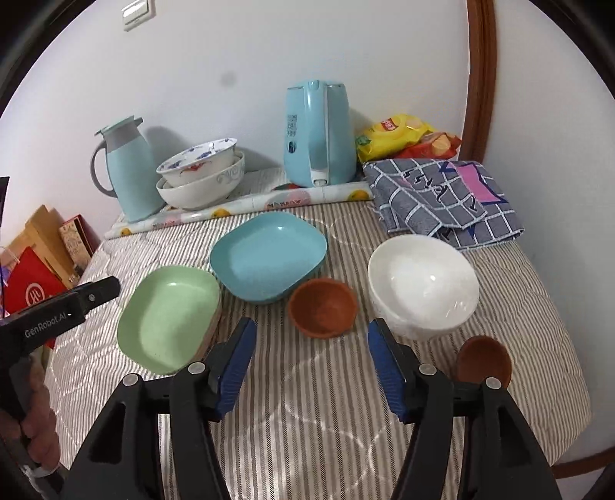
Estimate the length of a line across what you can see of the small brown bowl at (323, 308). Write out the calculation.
Actual size ~ 7.2 cm
Edge pixels: (288, 314), (357, 302)
Size in the image = sqrt((357 - 288)**2 + (314 - 302)**2) = 70 px
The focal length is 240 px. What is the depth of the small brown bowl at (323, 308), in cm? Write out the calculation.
Distance from the camera = focal length * actual size / size in the image = 240 * 7.2 / 70 = 24.7 cm
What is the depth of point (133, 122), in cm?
33.3
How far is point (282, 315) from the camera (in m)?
0.270
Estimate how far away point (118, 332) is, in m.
0.216
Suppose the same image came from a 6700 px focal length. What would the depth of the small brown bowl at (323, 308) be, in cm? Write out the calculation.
Distance from the camera = focal length * actual size / size in the image = 6700 * 7.2 / 70 = 689.1 cm
